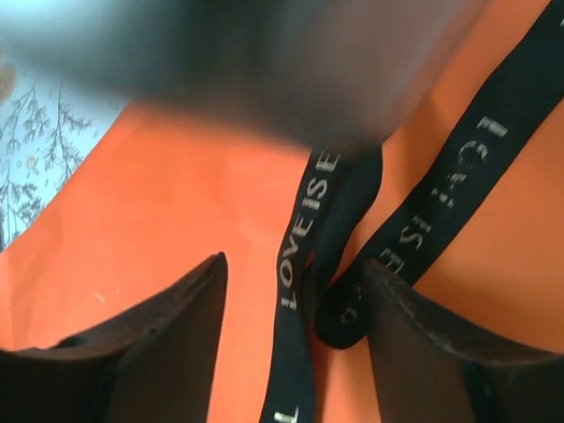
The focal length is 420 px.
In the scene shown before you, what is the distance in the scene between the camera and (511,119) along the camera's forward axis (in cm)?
14.3

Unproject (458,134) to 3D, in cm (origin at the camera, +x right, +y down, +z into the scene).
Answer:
(6.4, -2.8, 15.1)

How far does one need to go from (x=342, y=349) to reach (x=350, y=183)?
0.211 ft

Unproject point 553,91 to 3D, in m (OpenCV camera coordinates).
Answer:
(0.092, -0.040, 0.137)

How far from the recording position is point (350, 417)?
0.519 feet

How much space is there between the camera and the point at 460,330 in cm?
7.9

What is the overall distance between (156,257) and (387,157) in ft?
0.378

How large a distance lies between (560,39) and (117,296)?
0.209 m

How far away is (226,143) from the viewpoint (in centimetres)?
19.9

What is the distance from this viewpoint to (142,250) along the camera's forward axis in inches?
8.01

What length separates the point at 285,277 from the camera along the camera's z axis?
16.8 centimetres

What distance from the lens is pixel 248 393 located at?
0.587ft

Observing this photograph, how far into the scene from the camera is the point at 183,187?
203 mm

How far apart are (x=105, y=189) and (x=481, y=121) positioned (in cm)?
17.5

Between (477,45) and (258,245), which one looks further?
(258,245)

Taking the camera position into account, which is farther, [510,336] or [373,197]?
[373,197]

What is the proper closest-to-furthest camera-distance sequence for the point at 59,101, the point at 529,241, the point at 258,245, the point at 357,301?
the point at 529,241, the point at 357,301, the point at 258,245, the point at 59,101

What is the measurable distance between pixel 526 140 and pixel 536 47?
0.033m

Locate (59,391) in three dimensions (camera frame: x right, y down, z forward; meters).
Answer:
(-0.027, 0.022, 0.052)

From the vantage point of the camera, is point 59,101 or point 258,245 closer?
point 258,245

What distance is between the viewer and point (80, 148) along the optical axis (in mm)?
312

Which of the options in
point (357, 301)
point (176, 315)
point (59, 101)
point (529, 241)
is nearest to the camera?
point (176, 315)

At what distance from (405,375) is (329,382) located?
81 millimetres
